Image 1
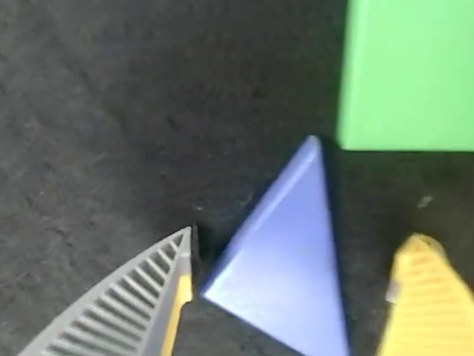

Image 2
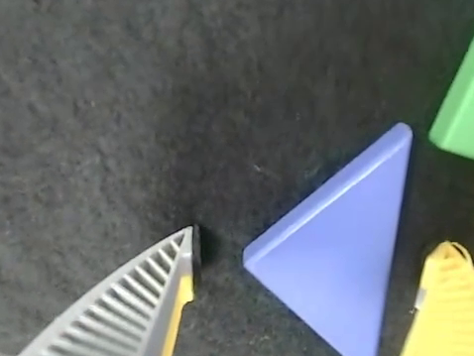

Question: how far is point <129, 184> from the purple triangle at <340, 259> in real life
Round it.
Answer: Around 2 inches.

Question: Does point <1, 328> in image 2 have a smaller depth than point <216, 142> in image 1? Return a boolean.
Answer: False

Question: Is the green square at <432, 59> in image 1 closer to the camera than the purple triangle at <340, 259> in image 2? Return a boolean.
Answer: True

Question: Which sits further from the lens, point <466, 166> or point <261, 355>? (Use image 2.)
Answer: Point <261, 355>.

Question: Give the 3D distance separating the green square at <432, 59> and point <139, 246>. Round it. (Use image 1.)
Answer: Around 3 inches.

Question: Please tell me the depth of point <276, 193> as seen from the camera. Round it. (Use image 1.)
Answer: Around 4 inches.

